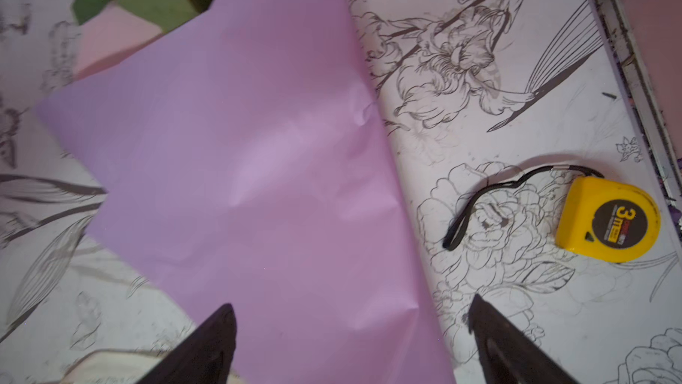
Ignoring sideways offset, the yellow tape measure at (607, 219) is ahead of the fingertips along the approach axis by 4 in.
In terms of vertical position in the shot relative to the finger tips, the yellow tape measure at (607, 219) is further up.
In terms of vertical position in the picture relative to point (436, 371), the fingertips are further up.
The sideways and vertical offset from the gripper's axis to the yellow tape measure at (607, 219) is 8 in right and 1 in down.
